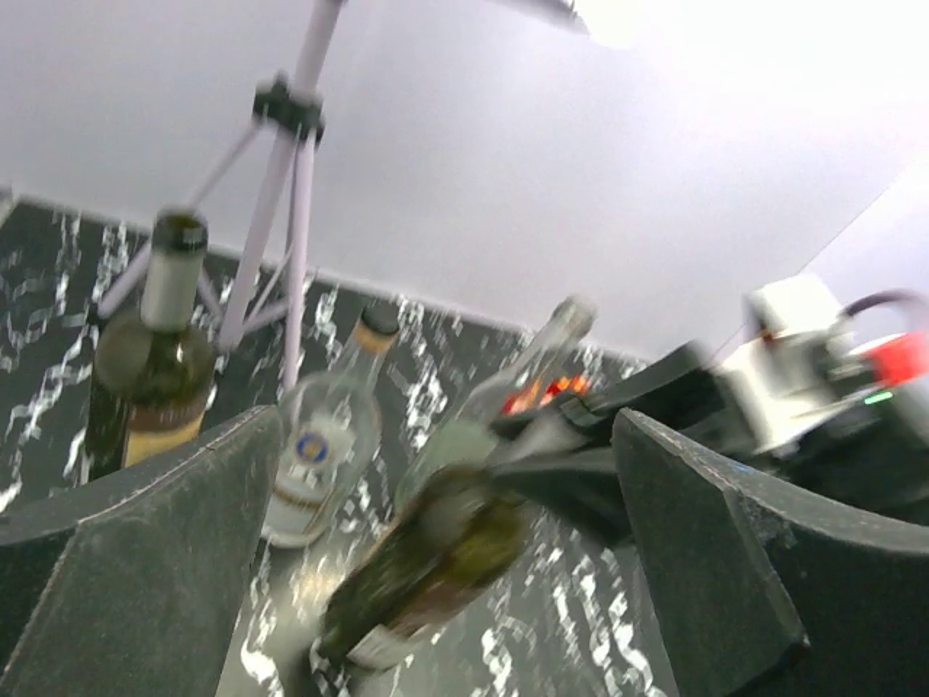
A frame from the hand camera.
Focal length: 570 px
the black cap seen at column 179, row 233 physical width	2.8 centimetres
